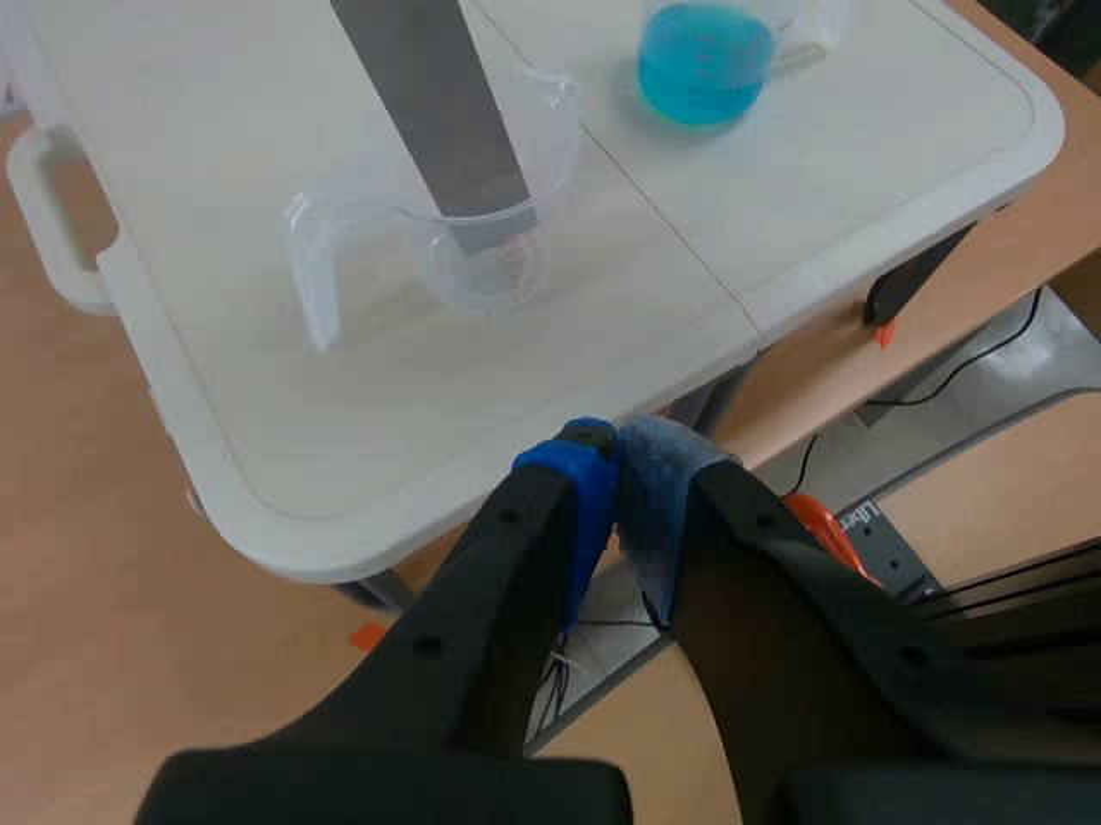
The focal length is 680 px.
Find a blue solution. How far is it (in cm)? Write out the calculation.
Position in the image: (706, 52)
Opposite edges: (641, 57), (769, 70)
Span in pixels = √((769 - 641)² + (70 - 57)²) = 129 px
Physical span ≈ 7.1 cm
Distance = focal length · physical span / span in pixels = 680 · 7.1 / 129 = 37.4 cm
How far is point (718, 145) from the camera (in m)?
0.392
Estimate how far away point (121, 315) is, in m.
0.333
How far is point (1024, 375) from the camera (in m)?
1.313
